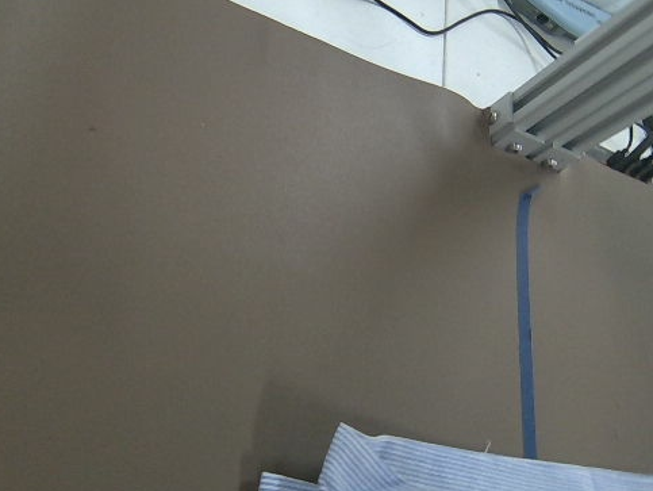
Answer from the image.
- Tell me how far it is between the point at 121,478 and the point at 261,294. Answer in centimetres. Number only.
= 11.0
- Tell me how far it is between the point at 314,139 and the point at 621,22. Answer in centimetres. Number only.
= 18.3
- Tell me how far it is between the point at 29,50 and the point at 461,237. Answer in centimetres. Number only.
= 26.7
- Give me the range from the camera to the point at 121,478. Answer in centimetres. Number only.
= 26.1
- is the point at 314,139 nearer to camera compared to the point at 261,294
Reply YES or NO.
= NO
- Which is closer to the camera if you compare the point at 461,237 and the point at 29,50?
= point at 29,50
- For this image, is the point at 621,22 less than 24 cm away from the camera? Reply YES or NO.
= NO
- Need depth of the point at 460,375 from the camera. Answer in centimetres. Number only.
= 36.1
